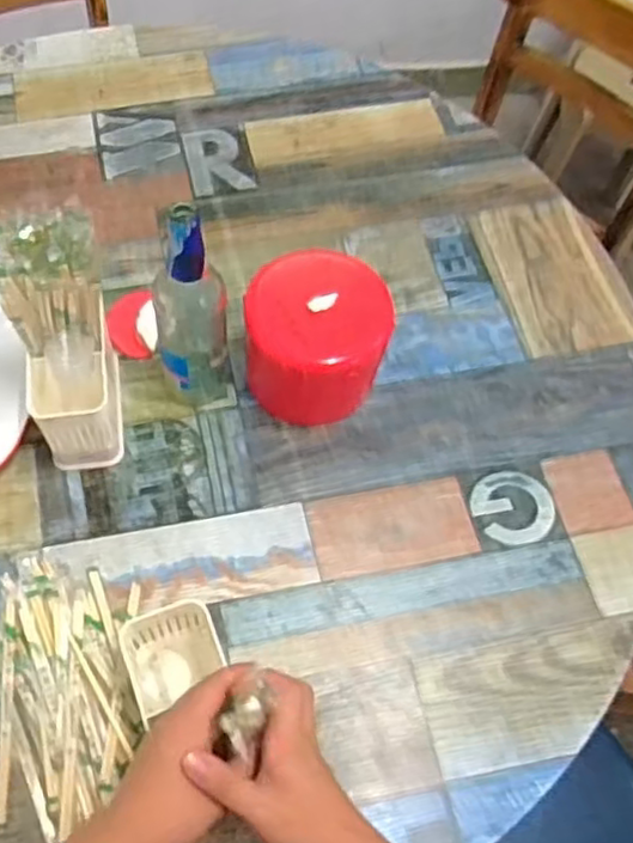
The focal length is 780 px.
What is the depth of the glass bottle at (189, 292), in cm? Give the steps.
Endpoints: (184, 204), (198, 406)
True span ~ 20.1 cm
Span in the image = sqrt((198 - 184)**2 + (406 - 204)**2) = 202 px
Depth = focal length * true span / span in the image = 780 * 20.1 / 202 = 77.6 cm
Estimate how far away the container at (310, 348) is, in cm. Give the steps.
Endpoints: (319, 248), (319, 426)
True span ~ 19.2 cm
Span in the image = 426 - 248 = 178 px
Depth = focal length * true span / span in the image = 780 * 19.2 / 178 = 84.1 cm
